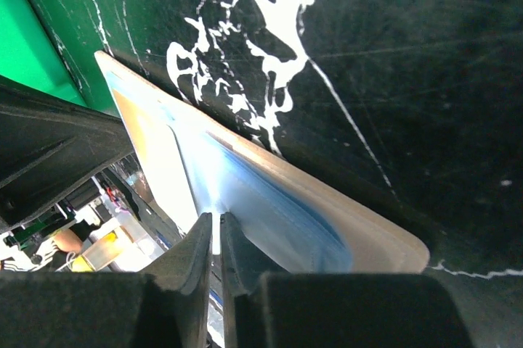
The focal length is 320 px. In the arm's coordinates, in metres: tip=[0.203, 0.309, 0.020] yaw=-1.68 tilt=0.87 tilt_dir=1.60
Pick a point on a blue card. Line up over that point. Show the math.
Blue card: pixel (274, 210)
Going straight down, the gripper lands at: (225, 209)
Error right in the image ≈ 0.028 m
Error up in the image ≈ 0.045 m
Image right, in the arm's axes = (cos(yaw), sin(yaw)) = (cos(-1.68), sin(-1.68)) = (-0.109, -0.994)
Image up, in the arm's axes = (-sin(yaw), cos(yaw)) = (0.994, -0.109)
Move = error right × image right + error up × image up = 0.028 × (-0.109, -0.994) + 0.045 × (0.994, -0.109) = (0.042, -0.033) m
New position = tip + move = (0.203, 0.309) + (0.042, -0.033) = (0.245, 0.276) m
Length of the move = √(0.042² + (-0.033)²) = 0.053 m
Lined up to begin with (within 0.02 m)? 0.053 ≥ 0.02, so no
